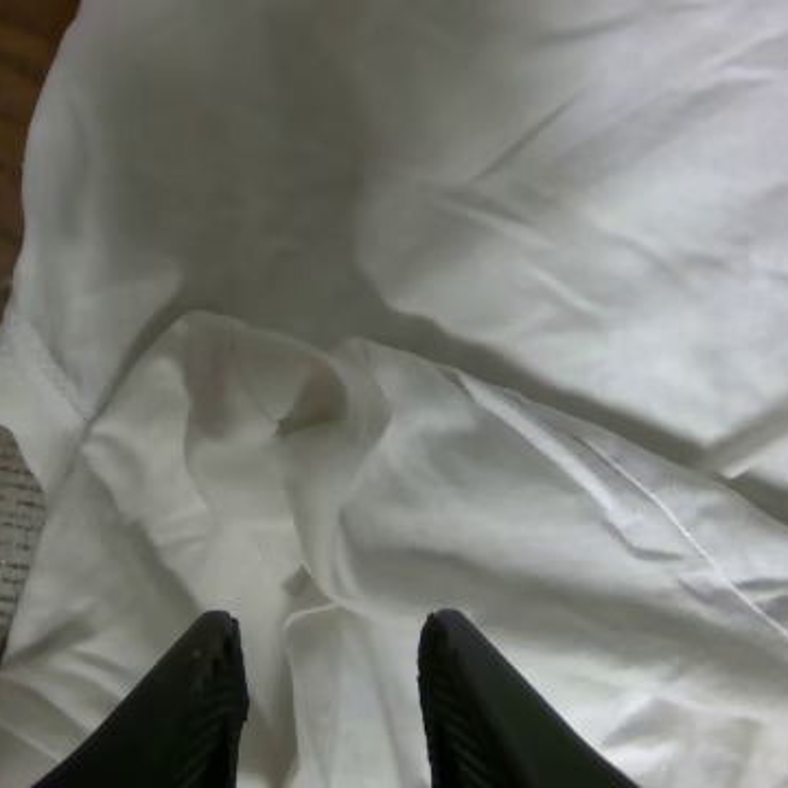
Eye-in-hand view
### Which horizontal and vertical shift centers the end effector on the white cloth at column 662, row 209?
That's 3.2 in to the right and 1.4 in up.

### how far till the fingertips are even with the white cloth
4.3 in in the pointing direction.

